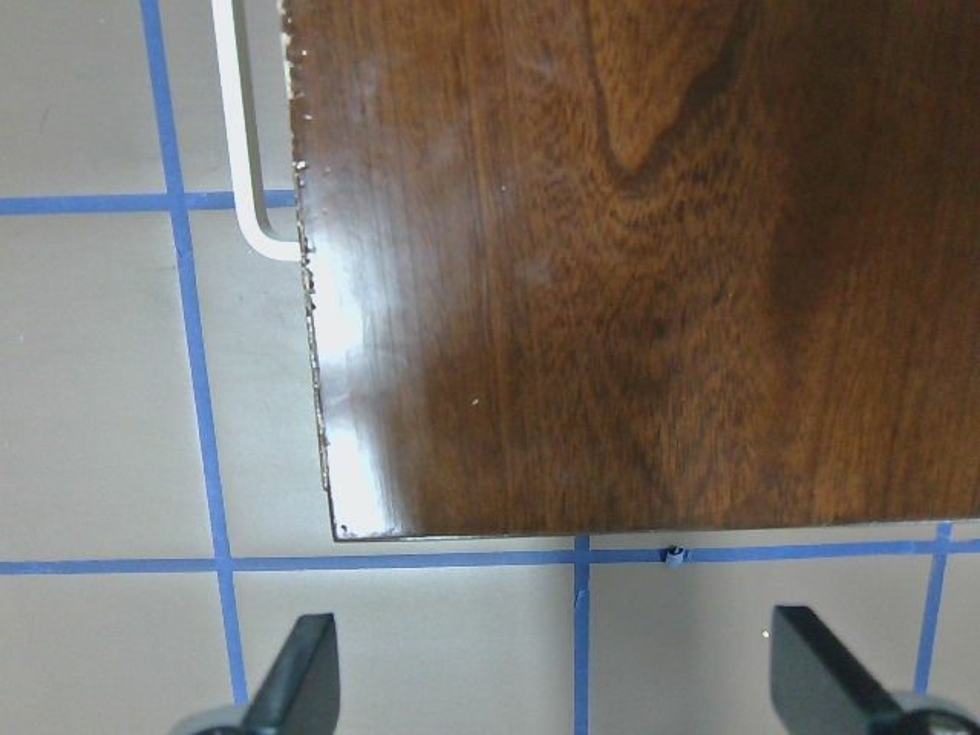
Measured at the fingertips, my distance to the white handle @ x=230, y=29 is 25.8 centimetres.
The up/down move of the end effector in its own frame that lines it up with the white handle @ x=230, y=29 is 17.8 centimetres up.
